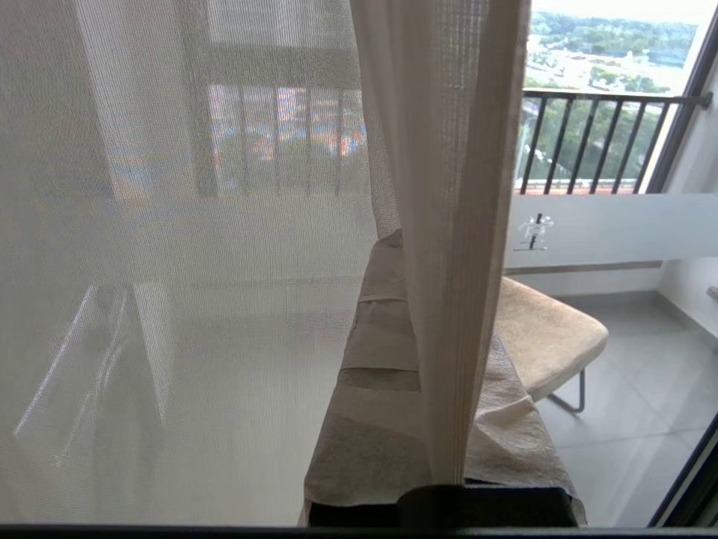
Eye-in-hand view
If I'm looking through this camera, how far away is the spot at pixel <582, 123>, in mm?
2033
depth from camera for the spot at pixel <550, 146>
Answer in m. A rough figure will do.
2.07
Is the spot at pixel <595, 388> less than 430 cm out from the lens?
Yes.
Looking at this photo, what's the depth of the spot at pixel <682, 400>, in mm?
1957
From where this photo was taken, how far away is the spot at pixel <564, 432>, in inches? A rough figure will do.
70
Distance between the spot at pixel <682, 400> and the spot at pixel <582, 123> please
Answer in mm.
1224
